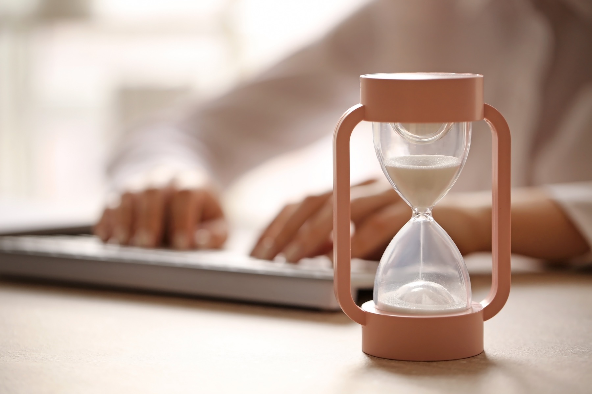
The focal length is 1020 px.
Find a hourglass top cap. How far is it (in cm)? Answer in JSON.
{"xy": [421, 97], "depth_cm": 48.4}
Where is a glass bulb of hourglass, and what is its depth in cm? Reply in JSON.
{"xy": [422, 238], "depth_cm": 50.6}
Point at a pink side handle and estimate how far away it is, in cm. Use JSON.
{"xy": [345, 214], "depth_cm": 49.9}
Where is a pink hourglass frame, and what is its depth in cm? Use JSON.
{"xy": [423, 110], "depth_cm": 48.3}
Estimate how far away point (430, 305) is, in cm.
50.4
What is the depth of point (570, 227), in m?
0.707
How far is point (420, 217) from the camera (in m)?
0.515
